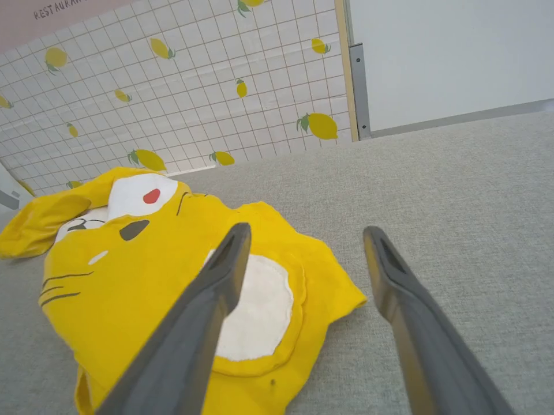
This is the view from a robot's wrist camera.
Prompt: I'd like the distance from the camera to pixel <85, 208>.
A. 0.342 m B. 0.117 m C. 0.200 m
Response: A

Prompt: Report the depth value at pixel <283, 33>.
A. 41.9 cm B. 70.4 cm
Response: B

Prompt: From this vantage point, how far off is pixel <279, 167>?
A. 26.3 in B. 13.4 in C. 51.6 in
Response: B

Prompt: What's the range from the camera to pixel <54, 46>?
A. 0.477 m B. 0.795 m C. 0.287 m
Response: B

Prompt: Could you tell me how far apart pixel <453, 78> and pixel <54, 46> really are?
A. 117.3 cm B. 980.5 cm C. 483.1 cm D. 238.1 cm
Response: A

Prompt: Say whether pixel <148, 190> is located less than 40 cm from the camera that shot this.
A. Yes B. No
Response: A

